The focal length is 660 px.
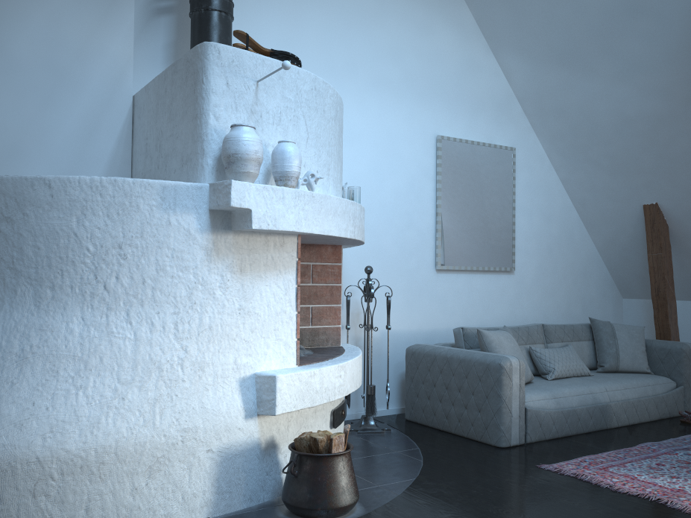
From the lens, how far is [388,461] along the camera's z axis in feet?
13.5

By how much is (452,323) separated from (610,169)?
6.96ft

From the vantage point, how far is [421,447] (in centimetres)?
446

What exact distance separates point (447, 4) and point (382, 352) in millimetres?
3178

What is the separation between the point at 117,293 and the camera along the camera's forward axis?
304 cm

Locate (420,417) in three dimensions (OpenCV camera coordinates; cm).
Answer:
(58, 124, 515)

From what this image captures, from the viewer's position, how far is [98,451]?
2814mm

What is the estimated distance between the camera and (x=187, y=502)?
3.05 meters

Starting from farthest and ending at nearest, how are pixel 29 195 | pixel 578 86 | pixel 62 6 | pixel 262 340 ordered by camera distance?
pixel 578 86 > pixel 62 6 > pixel 262 340 > pixel 29 195

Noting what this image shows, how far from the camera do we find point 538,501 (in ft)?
11.1

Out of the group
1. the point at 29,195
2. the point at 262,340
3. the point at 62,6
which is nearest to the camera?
the point at 29,195

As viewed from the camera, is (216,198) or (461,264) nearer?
(216,198)

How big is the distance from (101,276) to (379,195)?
2924mm

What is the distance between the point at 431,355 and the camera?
507 centimetres

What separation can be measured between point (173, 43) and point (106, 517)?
10.3 ft

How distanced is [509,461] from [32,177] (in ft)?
10.4

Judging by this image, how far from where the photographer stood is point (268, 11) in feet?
16.4

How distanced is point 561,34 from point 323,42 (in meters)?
2.07

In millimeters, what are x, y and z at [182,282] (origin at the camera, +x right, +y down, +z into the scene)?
(-780, 114, 3159)

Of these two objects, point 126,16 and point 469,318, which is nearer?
point 126,16

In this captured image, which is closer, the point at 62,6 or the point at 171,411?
the point at 171,411

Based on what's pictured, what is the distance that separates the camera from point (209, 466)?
3.14 metres

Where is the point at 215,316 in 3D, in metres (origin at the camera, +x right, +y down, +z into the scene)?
(-0.64, 0.28, 3.23)
